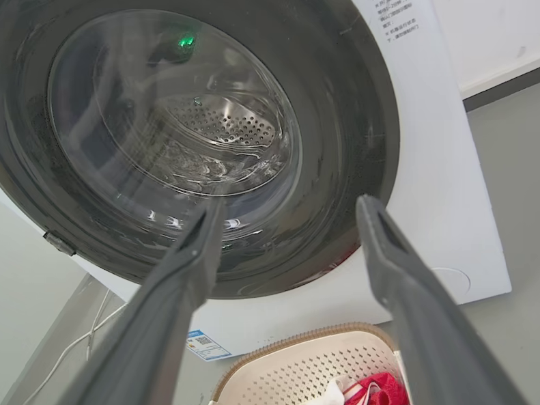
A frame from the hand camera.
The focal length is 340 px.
Prompt: From the camera, how far is pixel (309, 184)?
Response: 40.1 cm

Prompt: Which one is more in the foreground, pixel (112, 50) or pixel (93, 404)?
Response: Pixel (93, 404)

Prompt: Need depth of pixel (240, 205) from the camera.
Response: 48.9 cm

Prompt: Pixel (356, 271) is how far from the camera?
Response: 51.9 cm

